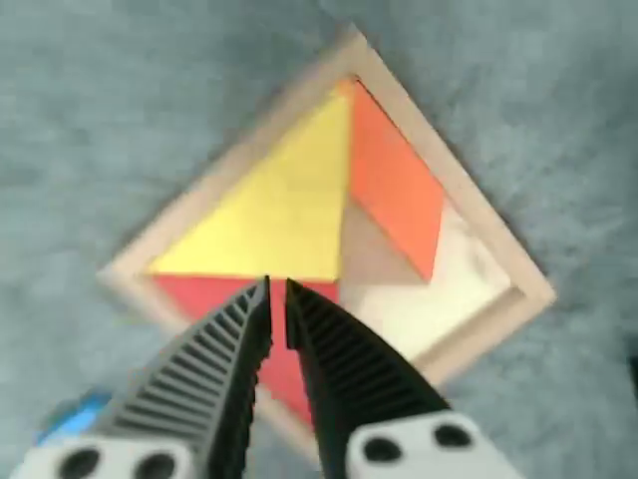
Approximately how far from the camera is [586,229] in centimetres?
16.1

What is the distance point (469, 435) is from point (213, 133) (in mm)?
119

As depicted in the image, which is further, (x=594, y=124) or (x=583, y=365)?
(x=583, y=365)

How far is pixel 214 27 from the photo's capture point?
0.14 m

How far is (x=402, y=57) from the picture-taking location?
0.14 meters

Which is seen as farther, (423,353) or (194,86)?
(423,353)

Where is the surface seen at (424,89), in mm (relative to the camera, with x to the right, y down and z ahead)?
(35, -50, 148)

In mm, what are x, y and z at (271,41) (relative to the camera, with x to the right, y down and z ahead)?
(-14, -62, 141)

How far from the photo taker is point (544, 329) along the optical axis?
0.17 metres

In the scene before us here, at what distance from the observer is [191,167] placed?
6.15 inches

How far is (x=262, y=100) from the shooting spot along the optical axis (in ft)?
0.48

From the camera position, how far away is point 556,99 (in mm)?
145

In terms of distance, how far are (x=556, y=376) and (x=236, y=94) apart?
0.525 ft

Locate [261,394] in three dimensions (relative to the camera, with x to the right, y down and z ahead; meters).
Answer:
(-0.023, 0.062, 0.184)

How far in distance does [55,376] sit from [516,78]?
0.21m

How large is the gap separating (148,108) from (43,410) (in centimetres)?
13.9

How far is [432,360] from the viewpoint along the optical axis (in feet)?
0.57

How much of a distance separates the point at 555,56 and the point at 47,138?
16.9 cm

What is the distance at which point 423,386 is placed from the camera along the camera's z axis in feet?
0.28
